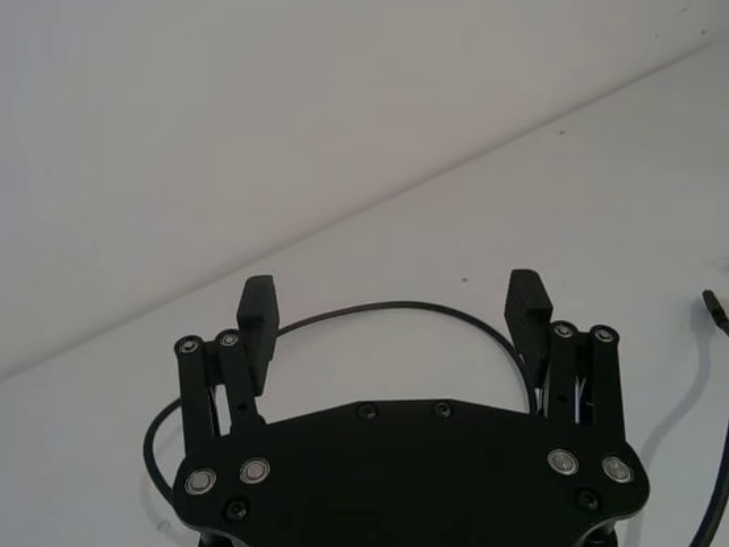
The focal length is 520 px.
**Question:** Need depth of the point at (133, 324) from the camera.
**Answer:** 0.482 meters

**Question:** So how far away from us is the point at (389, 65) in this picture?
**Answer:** 0.499 meters

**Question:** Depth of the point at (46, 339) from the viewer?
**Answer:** 0.470 meters

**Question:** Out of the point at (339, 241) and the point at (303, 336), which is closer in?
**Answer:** the point at (303, 336)

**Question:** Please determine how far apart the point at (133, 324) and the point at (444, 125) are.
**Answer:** 0.374 meters

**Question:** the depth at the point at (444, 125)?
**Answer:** 0.563 meters

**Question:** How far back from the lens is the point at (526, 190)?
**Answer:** 0.498 meters

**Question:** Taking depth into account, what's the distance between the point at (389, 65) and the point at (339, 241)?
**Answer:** 0.178 meters

